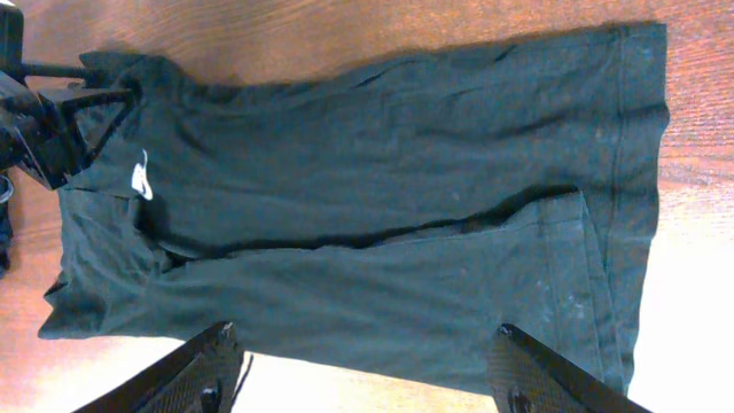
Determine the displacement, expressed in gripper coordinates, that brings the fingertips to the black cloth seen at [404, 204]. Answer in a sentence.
You'd move 30 millimeters to the right, 47 millimeters down and 190 millimeters forward.
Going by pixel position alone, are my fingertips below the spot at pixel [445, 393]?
Nope.
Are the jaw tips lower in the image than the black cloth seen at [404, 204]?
Yep.
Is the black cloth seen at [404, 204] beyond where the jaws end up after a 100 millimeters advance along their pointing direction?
Yep
